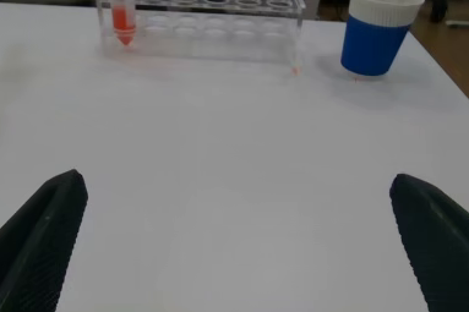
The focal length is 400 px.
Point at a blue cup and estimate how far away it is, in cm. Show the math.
Location: (385, 6)
Edges: (347, 25), (405, 34)
Size in pixels = sqrt((405 - 347)^2 + (34 - 25)^2) = 59 px
Actual size: about 6.4 cm
Depth = focal length * actual size / size in pixels = 400 * 6.4 / 59 = 43.4 cm
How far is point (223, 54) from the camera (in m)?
0.508
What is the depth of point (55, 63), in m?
0.482
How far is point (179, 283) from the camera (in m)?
0.266
